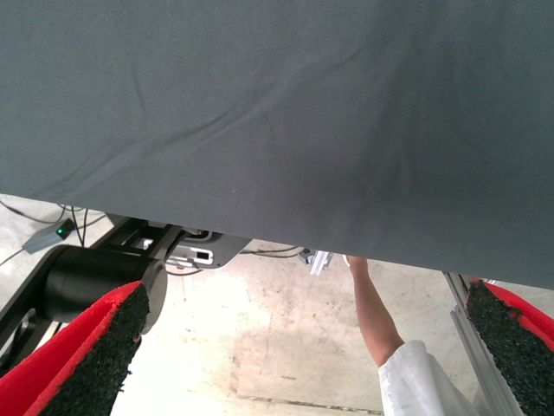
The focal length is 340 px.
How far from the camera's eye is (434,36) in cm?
16.6

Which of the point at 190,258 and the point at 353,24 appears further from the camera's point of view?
the point at 190,258

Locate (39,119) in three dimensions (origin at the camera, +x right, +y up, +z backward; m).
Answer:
(-0.152, 0.060, -0.208)

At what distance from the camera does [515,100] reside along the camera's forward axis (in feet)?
0.594

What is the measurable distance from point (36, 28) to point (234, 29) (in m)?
0.107

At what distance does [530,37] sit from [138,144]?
224mm

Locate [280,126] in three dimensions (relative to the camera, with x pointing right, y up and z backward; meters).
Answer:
(0.000, 0.053, -0.200)

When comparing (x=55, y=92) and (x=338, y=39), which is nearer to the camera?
(x=338, y=39)

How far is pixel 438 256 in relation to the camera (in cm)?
25.0

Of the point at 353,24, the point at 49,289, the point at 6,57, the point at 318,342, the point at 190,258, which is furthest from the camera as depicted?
the point at 318,342

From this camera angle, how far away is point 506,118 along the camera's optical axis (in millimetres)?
187

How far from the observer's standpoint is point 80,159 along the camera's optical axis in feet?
0.731

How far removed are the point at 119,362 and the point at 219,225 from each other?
17.2cm

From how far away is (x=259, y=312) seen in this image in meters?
1.536

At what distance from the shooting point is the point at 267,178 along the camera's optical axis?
0.222 metres

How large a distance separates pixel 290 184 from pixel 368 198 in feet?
0.175

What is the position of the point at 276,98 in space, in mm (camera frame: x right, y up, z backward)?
(-2, 66, -190)

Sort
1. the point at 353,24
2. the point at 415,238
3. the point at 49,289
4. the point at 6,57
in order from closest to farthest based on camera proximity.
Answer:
the point at 353,24
the point at 6,57
the point at 415,238
the point at 49,289

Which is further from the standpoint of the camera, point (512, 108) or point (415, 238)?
point (415, 238)

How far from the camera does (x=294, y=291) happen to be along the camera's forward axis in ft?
4.716

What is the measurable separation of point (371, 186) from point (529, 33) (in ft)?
0.361

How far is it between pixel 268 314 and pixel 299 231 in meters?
1.366

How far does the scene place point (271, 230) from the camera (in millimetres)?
248
